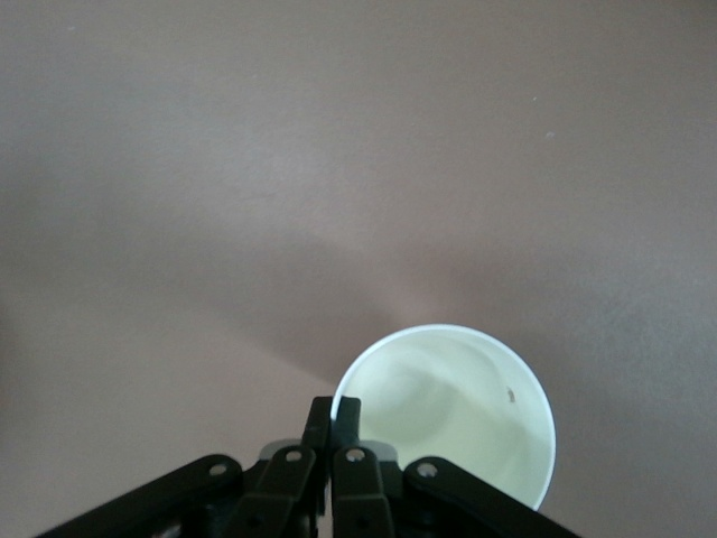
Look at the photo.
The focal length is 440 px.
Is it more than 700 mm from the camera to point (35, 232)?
Nope.
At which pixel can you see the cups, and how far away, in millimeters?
(454, 419), 206 mm
